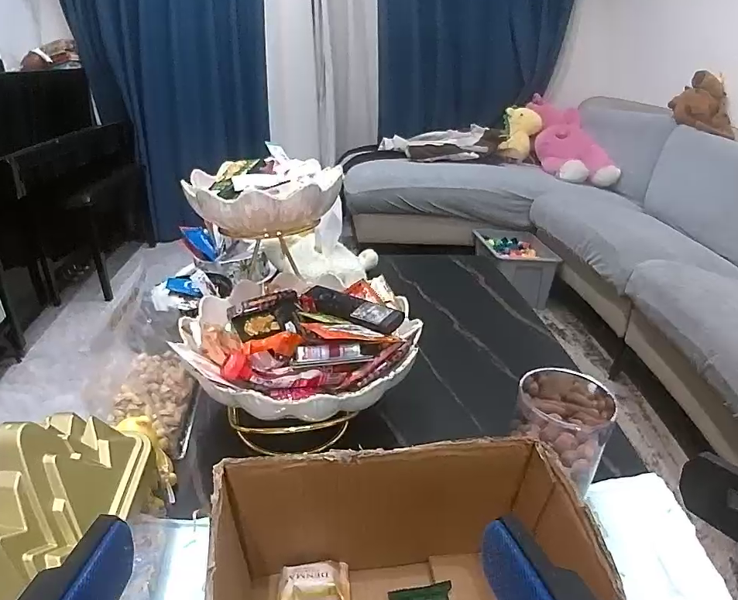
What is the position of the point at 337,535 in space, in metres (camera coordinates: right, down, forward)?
(-0.022, 0.182, 0.338)

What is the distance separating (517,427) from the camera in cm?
40.6

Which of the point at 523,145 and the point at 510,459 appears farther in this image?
the point at 523,145

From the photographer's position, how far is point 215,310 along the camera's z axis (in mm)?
589

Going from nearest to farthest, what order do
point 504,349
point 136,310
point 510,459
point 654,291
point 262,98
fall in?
point 510,459, point 136,310, point 504,349, point 654,291, point 262,98

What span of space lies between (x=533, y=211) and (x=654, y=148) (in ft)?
2.557

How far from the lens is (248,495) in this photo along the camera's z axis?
0.302 m

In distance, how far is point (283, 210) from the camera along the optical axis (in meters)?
0.511

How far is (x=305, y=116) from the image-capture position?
2.354 meters

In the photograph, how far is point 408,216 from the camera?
190.2cm

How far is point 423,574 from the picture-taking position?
0.362 m

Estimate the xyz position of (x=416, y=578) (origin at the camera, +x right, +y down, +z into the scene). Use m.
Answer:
(0.047, 0.235, 0.358)

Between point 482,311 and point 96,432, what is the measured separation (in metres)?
0.677

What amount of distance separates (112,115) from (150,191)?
20.52 inches

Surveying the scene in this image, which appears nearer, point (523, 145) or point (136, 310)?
point (136, 310)

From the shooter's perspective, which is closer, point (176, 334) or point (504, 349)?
point (176, 334)

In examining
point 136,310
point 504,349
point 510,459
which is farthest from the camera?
point 504,349

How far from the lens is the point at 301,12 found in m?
2.129

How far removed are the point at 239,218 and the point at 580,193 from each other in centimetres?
172.8

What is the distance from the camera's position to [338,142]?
99.14 inches

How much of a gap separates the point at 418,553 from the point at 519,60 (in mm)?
2716

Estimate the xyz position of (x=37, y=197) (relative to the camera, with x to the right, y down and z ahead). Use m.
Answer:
(-1.282, -0.478, 1.541)

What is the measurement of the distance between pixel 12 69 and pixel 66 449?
2503mm
